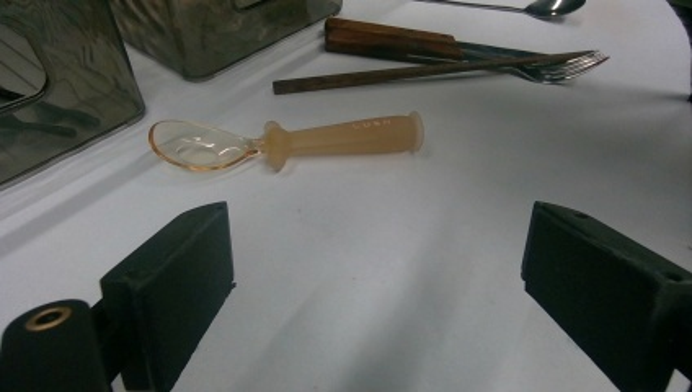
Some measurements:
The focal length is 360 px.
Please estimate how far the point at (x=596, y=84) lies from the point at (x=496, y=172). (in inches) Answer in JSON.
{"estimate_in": 6.0}

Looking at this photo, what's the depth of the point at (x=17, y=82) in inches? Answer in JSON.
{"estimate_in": 5.2}

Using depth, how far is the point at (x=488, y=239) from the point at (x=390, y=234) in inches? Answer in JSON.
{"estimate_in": 1.8}

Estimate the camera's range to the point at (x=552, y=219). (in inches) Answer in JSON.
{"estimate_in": 3.1}

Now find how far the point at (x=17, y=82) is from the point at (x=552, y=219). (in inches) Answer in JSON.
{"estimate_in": 7.3}

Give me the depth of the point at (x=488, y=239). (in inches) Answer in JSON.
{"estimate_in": 6.5}

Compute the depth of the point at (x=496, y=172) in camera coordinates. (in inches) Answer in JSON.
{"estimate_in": 7.7}

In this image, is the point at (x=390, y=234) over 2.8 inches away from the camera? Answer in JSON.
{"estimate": true}

